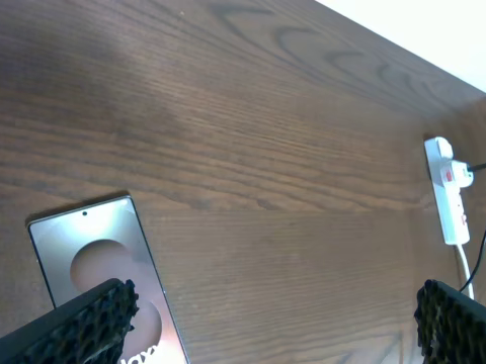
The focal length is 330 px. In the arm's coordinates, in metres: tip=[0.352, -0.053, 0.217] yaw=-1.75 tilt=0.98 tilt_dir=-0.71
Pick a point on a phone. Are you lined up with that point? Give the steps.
Phone: pixel (88, 239)
Where the gripper would land if lowered vertically: (107, 296)
Gap right in the picture ≈ -0.023 m
Gap up in the picture ≈ 0.043 m
Picture right, in the arm's axes = (cos(yaw), sin(yaw)) = (cos(-1.75), sin(-1.75)) = (-0.178, -0.984)
Picture up, in the arm's axes = (-sin(yaw), cos(yaw)) = (0.984, -0.178)
Move = gap right * picture right + gap up * picture up = -0.023 * (-0.178, -0.984) + 0.043 * (0.984, -0.178) = (0.046, 0.015) m
Goal = tip + move = (0.352, -0.053) + (0.046, 0.015) = (0.398, -0.038) m
Length of the move = sqrt(0.046^2 + 0.015^2) = 0.048 m
Lined up (within 0.02 m)? 0.048 >= 0.02, so no
